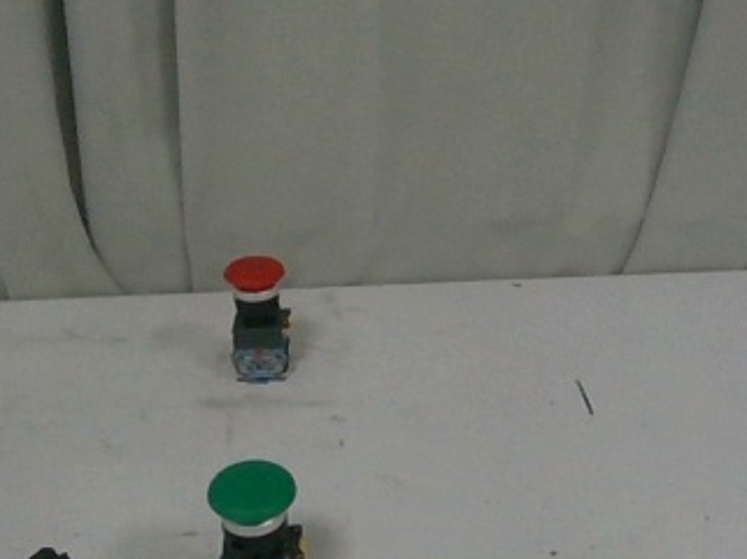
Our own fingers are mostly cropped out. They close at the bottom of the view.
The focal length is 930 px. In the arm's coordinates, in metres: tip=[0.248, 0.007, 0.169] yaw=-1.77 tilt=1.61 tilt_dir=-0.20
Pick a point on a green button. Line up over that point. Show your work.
Green button: pixel (252, 494)
Where the gripper would land: below the image
Error right in the image ≈ -0.051 m
Error up in the image ≈ 0.241 m
Image right, in the arm's axes = (cos(yaw), sin(yaw)) = (cos(-1.77), sin(-1.77)) = (-0.198, -0.980)
Image up, in the arm's axes = (-sin(yaw), cos(yaw)) = (0.980, -0.198)
Move = error right · image right + error up · image up = -0.051 · (-0.198, -0.980) + 0.241 · (0.980, -0.198) = (0.246, 0.002) m
Target = tip + move = (0.248, 0.007) + (0.246, 0.002) = (0.494, 0.009) m
Length of the move = √(0.246² + 0.002²) = 0.246 m
Lined up before the move (within 0.02 m)? 0.246 ≥ 0.02, so no
